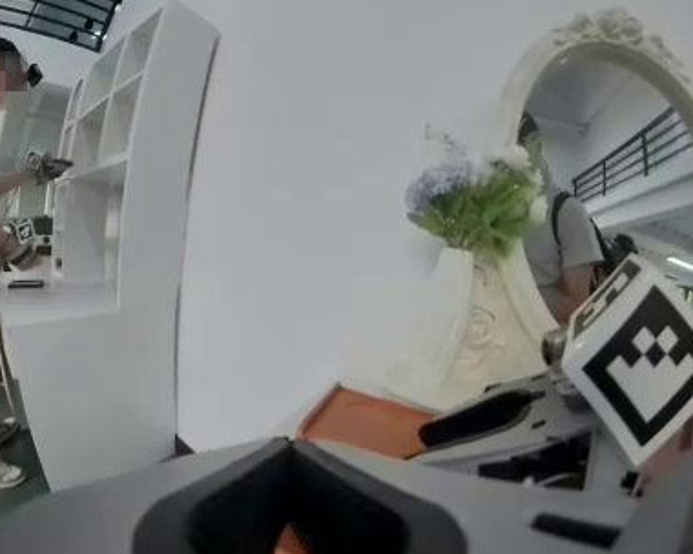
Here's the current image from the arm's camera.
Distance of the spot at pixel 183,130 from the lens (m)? The spot at pixel 183,130 sits about 0.820 m away.
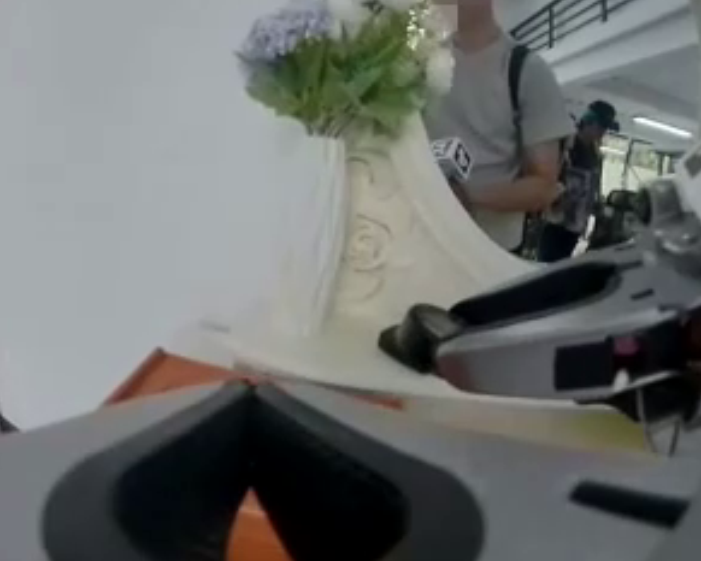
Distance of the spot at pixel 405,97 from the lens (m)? The spot at pixel 405,97 sits about 0.325 m away.
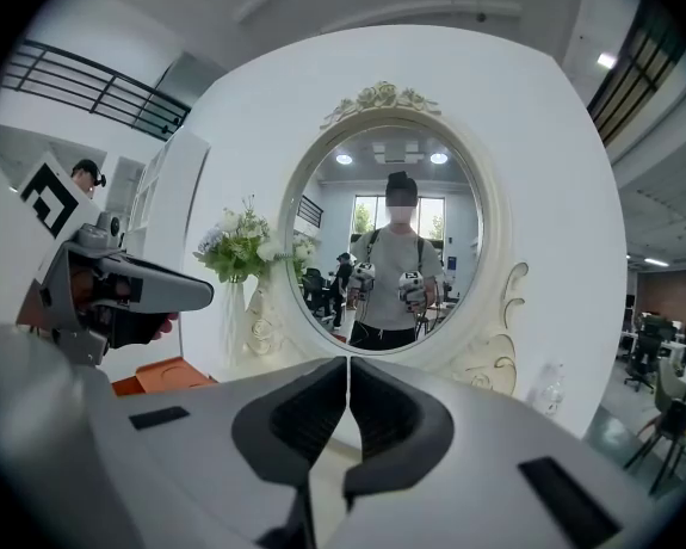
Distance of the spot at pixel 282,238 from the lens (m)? The spot at pixel 282,238 sits about 0.446 m away.
